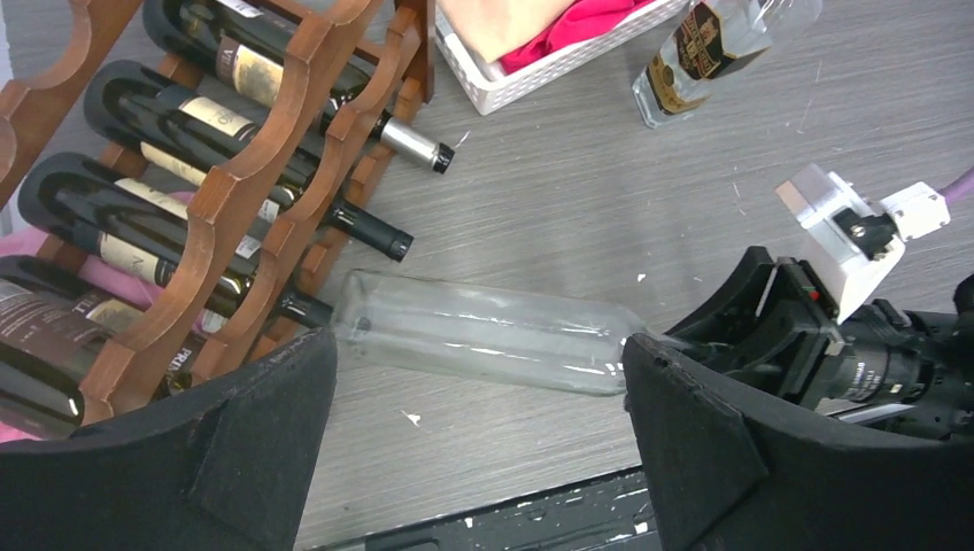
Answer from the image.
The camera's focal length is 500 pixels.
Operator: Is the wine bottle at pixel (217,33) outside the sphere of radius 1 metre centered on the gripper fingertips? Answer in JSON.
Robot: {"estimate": false}
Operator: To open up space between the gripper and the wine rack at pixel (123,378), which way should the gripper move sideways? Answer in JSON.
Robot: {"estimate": "right"}
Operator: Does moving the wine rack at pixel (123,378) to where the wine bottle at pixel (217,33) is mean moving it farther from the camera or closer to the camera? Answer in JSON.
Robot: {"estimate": "farther"}
